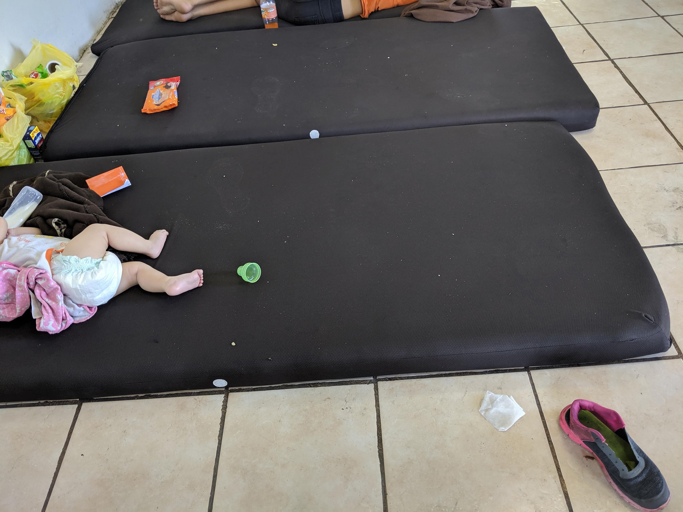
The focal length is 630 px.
**Question:** Judging by the image, how wide do you think the white tissue on floor at (x=500, y=410) is, in feet?
**Answer:** roughly 0.3 ft

**Question:** Need the thick floor mat at (x=326, y=85)'s length. I need it in feet.
**Answer:** Maybe 5.9 ft.

**Question:** How far away from the viewer does the thick floor mat at (x=326, y=85) sit, in feet?
**Answer:** Somewhere near 7.3 ft.

**Question:** Is it the white disposable diaper at (x=87, y=278) or the orange snack wrapper at (x=108, y=181) that's farther from the camera?
**Answer:** The orange snack wrapper is further.

